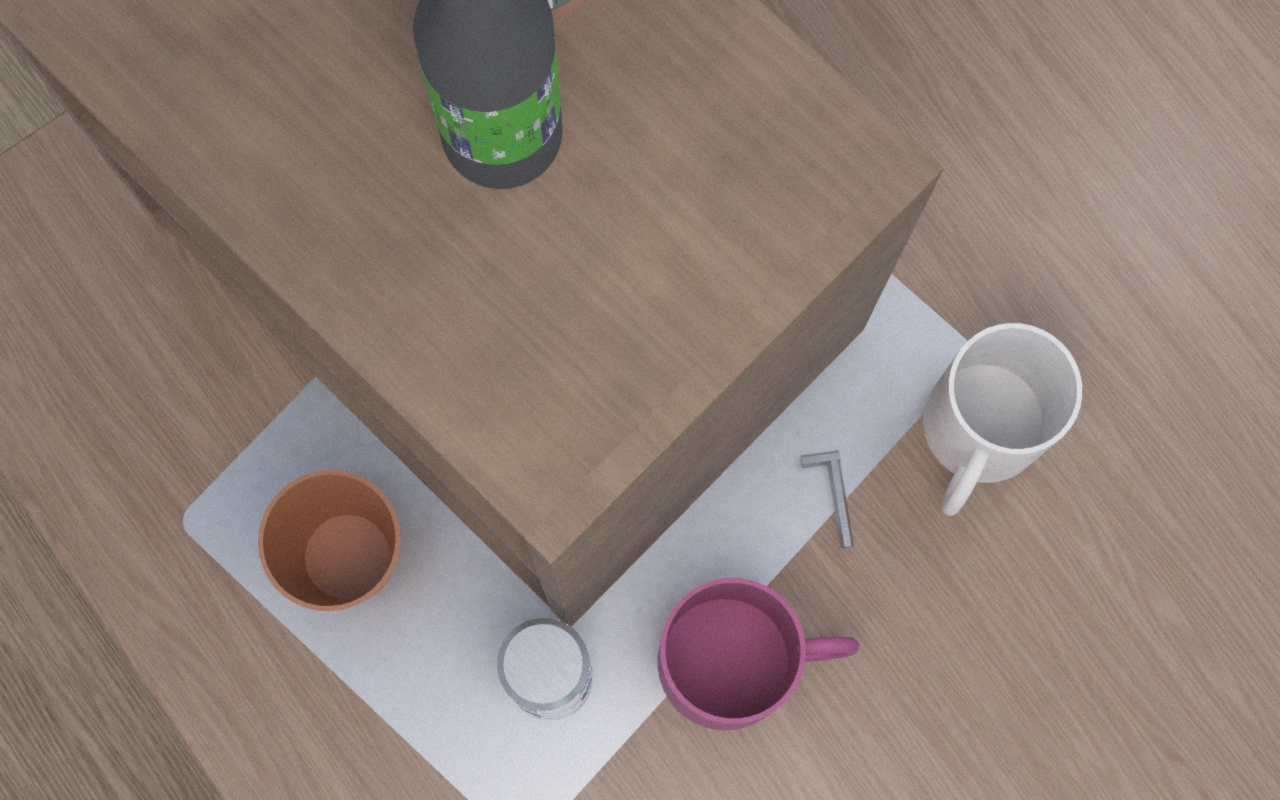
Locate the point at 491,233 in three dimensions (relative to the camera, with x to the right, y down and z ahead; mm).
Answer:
(-72, -81, 1022)

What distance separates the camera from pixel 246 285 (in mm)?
1188

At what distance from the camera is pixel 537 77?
90.2cm

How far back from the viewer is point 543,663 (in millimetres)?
1198

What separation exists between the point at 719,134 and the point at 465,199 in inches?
5.06

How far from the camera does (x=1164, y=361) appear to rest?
1.374 meters

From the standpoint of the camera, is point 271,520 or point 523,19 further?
point 271,520

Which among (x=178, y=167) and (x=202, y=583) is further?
(x=202, y=583)

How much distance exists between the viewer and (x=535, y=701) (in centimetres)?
119.4

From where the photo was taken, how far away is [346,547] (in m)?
1.341

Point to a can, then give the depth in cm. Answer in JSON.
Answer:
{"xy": [545, 668], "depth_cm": 119.8}

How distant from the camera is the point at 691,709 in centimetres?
122.7

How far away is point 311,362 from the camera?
135.0 cm

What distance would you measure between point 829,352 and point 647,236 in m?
0.306

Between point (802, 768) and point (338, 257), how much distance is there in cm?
49.3

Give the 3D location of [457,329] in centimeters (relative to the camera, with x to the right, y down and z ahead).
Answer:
(-8.8, -3.4, 101.3)

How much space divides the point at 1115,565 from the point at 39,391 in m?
0.704

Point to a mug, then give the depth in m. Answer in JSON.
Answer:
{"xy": [736, 653], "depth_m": 1.330}

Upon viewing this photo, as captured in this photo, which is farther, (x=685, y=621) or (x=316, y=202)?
(x=685, y=621)
